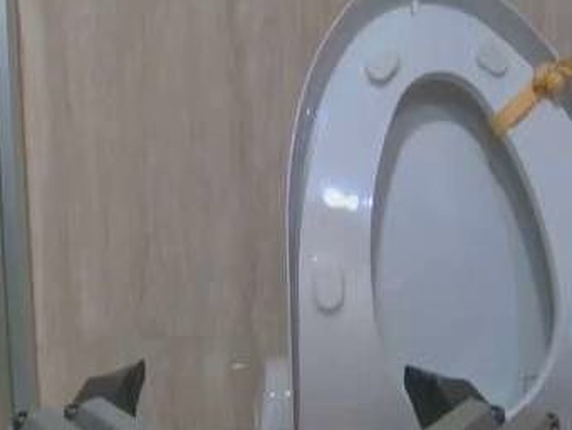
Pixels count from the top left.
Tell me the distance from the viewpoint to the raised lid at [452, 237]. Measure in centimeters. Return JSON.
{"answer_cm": 65.6}
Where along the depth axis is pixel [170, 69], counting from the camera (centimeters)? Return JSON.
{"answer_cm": 88.5}
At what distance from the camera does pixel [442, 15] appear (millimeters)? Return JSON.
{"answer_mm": 662}
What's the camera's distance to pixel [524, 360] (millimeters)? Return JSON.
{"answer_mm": 644}
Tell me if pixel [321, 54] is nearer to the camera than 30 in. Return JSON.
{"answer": true}
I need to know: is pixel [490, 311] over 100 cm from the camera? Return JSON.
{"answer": false}
